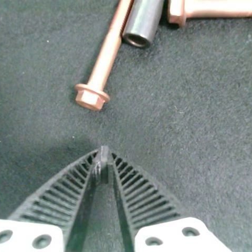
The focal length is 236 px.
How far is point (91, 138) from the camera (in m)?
0.141
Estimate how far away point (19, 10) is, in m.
0.158
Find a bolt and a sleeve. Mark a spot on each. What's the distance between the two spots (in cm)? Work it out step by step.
Bolt: pixel (103, 62), depth ≈ 13.6 cm
Sleeve: pixel (142, 23), depth ≈ 13.2 cm
Gap across the image ≈ 3.0 cm
Depth gap = 13.6 − 13.2 = 0.4 cm
Total distance = √(gap across the image² + depth gap²) = √(3.0² + 0.4²) = 3.0 cm
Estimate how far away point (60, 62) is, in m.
0.150
